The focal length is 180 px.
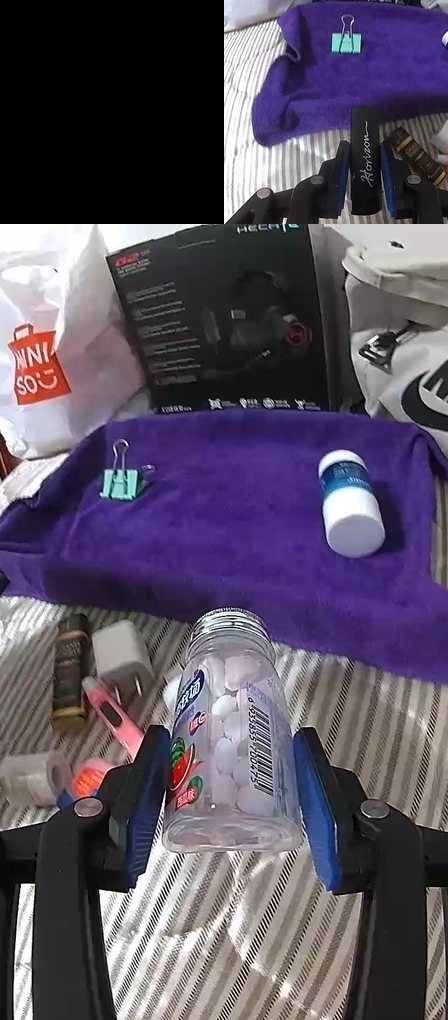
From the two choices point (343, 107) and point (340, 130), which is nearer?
point (343, 107)

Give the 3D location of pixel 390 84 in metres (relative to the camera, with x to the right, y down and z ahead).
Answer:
(0.069, -0.035, 0.214)

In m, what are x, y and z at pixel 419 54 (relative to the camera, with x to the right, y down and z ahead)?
(0.130, -0.090, 0.244)

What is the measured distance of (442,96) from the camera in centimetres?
16.8

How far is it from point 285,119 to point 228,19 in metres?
0.256

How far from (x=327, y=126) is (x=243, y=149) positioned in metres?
0.102

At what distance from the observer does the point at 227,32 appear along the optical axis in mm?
291

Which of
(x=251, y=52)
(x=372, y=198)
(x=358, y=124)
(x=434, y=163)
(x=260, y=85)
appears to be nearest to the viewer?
(x=372, y=198)

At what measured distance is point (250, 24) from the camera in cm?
29.8

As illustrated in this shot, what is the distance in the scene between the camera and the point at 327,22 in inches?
10.63

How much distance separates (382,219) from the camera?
5.61 inches

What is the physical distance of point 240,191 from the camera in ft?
0.512

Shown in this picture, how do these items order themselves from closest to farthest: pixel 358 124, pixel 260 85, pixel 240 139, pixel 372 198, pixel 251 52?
pixel 372 198, pixel 358 124, pixel 240 139, pixel 260 85, pixel 251 52

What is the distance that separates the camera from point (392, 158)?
0.095 meters

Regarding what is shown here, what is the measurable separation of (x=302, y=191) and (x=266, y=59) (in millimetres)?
228

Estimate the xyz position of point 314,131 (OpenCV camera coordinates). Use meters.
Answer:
(-0.023, 0.021, 0.188)

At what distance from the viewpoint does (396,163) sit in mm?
91

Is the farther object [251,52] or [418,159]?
[251,52]

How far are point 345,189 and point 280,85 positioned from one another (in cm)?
12.5

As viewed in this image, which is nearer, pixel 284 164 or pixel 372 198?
pixel 372 198

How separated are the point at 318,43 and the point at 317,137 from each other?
143 mm

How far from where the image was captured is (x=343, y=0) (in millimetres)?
318

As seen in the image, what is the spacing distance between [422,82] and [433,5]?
23.4 centimetres
